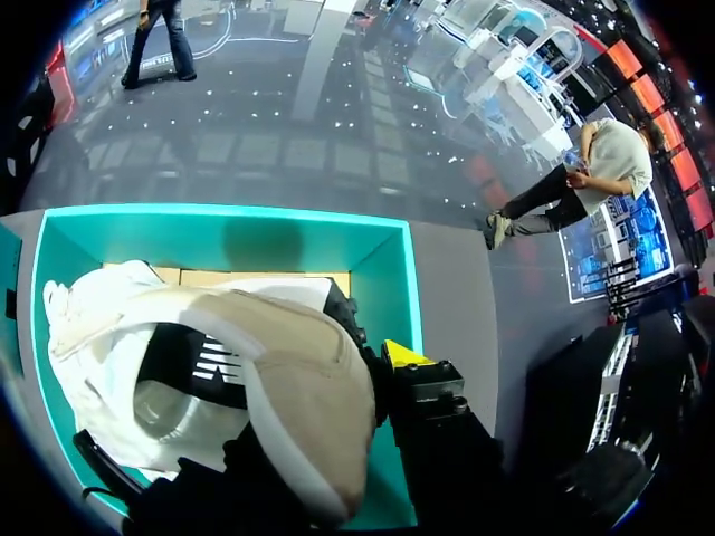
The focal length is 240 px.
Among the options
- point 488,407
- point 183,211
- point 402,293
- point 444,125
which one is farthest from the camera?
point 444,125

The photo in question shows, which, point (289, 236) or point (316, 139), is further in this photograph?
point (316, 139)

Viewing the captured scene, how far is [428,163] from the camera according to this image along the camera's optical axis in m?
0.42

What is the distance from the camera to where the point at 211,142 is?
27.9 cm

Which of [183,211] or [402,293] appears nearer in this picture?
[183,211]

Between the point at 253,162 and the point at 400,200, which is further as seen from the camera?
the point at 400,200

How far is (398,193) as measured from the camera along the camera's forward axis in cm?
37.4

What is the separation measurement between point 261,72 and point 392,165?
0.35 meters

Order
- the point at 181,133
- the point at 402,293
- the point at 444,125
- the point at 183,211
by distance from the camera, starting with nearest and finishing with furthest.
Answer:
the point at 183,211 → the point at 402,293 → the point at 181,133 → the point at 444,125

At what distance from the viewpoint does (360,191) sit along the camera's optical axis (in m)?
0.35

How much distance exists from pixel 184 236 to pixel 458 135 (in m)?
0.60

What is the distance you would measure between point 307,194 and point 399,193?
5.87 inches

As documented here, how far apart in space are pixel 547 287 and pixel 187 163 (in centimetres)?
85.6

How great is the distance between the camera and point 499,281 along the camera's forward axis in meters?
0.42

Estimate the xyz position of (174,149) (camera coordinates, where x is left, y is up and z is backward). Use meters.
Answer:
(0.292, 0.168, -0.253)

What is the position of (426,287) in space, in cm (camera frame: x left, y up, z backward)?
(-9.4, -4.5, -34.2)

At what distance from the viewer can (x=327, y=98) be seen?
384 millimetres

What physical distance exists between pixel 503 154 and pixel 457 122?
193 mm

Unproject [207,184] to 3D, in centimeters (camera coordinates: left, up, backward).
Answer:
(21.3, 9.9, -26.4)

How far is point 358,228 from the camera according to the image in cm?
17.3

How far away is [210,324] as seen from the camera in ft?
0.21

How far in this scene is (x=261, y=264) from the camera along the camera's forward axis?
22.9 cm

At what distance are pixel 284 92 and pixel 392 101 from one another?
24.2 cm
